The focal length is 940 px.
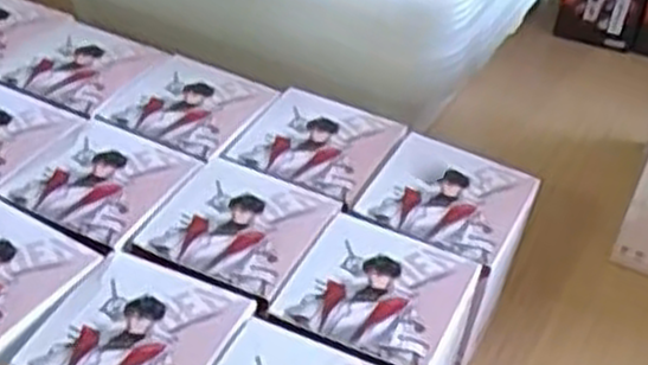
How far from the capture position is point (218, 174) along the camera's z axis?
518mm

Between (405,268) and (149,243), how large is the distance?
130 mm

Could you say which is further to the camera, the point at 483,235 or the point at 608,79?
the point at 608,79

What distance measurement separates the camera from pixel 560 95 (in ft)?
2.776

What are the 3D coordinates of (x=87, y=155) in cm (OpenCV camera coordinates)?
(-13.3, -1.5, 51.9)

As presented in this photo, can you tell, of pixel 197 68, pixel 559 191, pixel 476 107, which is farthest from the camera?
pixel 476 107

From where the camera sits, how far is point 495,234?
503 millimetres

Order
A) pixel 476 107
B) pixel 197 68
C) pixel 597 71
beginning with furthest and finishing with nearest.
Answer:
pixel 597 71 → pixel 476 107 → pixel 197 68

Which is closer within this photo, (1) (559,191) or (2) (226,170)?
(2) (226,170)

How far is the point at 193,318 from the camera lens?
433 millimetres

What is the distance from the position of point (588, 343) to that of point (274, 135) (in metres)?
0.239

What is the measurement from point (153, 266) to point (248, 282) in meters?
0.048

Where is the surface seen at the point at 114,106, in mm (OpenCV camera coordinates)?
(-127, -46, 563)

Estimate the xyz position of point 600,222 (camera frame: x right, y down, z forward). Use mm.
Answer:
(200, 29, 691)

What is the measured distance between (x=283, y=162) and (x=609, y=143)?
0.356 meters

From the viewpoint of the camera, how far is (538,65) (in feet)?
2.924

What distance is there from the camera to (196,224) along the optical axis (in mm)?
484

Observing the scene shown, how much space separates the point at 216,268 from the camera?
464 mm

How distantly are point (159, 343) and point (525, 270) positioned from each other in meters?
0.310

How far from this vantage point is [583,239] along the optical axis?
67.5cm

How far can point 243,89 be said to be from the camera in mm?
589

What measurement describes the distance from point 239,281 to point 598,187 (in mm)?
371

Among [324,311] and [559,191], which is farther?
[559,191]
